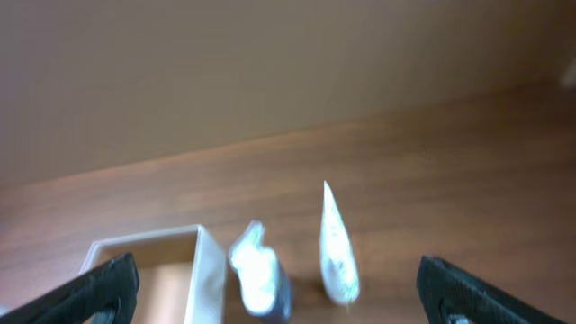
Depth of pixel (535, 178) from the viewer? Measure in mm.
480 mm
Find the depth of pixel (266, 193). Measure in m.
0.584 m
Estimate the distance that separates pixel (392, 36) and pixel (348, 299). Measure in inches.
18.0 in
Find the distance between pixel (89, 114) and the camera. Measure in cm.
62.8 cm
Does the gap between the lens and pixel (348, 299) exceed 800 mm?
no
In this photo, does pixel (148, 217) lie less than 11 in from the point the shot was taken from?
no
